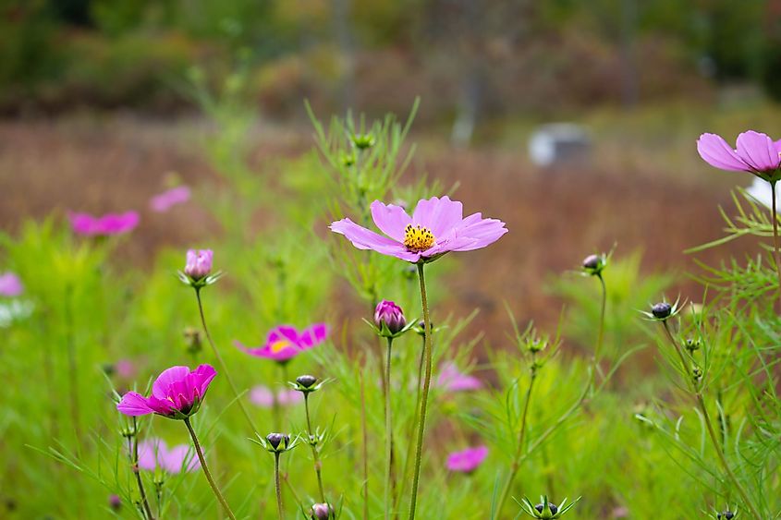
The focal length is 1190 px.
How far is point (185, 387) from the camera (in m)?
0.48
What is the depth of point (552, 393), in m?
0.74
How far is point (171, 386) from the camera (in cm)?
47.8
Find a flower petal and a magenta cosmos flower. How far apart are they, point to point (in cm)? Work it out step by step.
Flower petal: pixel (372, 240), depth ≈ 48.7 cm
Magenta cosmos flower: pixel (422, 230), depth ≈ 51.2 cm
Offset in the image plane ≈ 2.2 cm
Depth offset = 51.2 - 48.7 = 2.5 cm
Total distance = √(offset in the image plane² + depth offset²) = √(2.2² + 2.5²) = 3.3 cm
